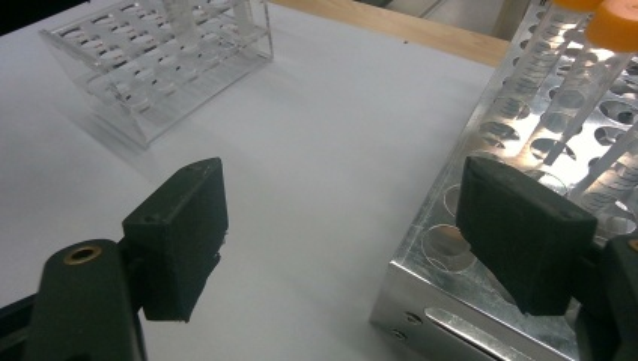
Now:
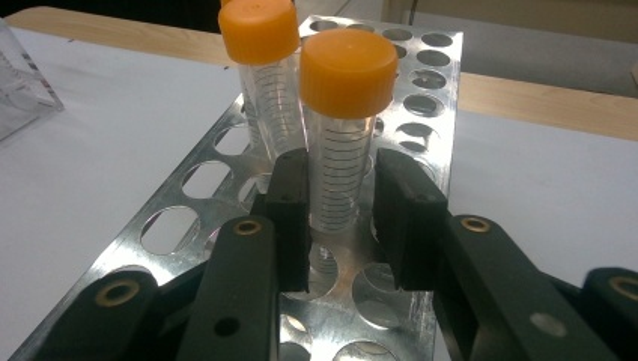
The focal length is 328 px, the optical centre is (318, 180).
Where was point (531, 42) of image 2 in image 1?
out of view
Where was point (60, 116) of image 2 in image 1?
[272, 67]
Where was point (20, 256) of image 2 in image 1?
[272, 173]
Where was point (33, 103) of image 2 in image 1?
[254, 54]
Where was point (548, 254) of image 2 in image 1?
out of view
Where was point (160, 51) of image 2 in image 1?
[331, 19]
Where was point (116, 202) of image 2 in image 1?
[335, 144]
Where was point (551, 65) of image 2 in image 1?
out of view
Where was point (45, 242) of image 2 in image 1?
[288, 166]
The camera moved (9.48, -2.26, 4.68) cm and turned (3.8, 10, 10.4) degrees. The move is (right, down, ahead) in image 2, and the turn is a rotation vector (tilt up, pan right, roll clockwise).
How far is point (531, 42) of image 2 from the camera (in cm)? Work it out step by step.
In image 1: out of view, so can't triangulate
Depth ≈ 184.1 cm
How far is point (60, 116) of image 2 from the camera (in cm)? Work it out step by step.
In image 1: (272, 67)
Lens distortion: small
With the camera's turn undone = (272, 67) rotated by (-3.8, -10, -10.4) degrees = (195, 102)
Disparity in x = 195 - 60 = 135 px
Pixels from centre = 195 - 318 = -123 px
Depth = (focal length · move right - pixels from centre · move ahead) / disparity = (328 · 9.48 - (-123) · 4.68) / 135 = (3109.44 - (-575.64)) / 135 = 3685.08 / 135 = 27.3 cm
